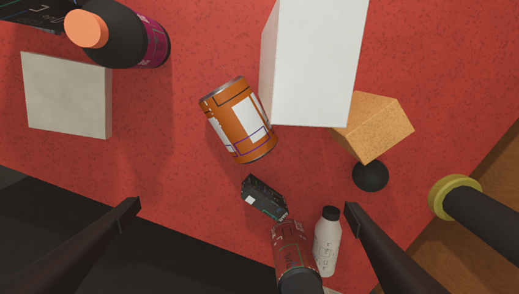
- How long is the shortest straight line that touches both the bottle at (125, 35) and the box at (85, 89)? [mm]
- 29 millimeters
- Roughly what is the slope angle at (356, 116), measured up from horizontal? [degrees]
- 90 degrees
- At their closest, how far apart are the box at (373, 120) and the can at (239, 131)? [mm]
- 74 millimeters
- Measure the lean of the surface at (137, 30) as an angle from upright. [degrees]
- 36 degrees
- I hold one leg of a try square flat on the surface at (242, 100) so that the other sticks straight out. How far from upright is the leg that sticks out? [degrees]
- 36 degrees
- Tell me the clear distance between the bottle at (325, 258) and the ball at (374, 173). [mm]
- 53 millimeters
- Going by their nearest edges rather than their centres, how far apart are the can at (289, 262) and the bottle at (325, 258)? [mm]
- 13 millimeters
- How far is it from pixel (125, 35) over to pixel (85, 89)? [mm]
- 156 millimeters
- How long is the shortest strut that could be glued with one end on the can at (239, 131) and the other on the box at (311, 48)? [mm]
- 4 millimeters
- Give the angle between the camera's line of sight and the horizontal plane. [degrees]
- 71 degrees
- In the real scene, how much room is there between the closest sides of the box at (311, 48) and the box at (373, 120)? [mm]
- 54 millimeters
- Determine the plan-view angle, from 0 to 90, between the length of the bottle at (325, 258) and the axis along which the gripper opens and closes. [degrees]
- 88 degrees
